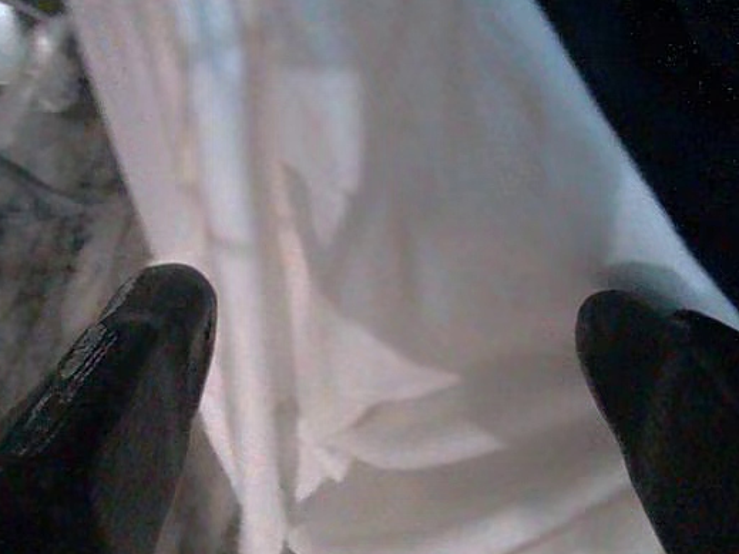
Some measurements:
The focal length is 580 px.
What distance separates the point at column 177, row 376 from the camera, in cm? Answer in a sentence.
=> The estimated depth of the point at column 177, row 376 from the camera is 7.2 cm.
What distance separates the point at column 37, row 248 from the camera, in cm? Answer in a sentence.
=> The estimated depth of the point at column 37, row 248 from the camera is 94.6 cm.
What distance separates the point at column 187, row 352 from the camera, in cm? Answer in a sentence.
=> The estimated depth of the point at column 187, row 352 from the camera is 7.2 cm.
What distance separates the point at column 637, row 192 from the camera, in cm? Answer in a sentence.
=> The estimated depth of the point at column 637, row 192 from the camera is 8.7 cm.
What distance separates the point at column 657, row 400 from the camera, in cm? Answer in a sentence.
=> The estimated depth of the point at column 657, row 400 from the camera is 8.0 cm.
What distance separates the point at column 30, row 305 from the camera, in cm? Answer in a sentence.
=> The estimated depth of the point at column 30, row 305 from the camera is 88.8 cm.
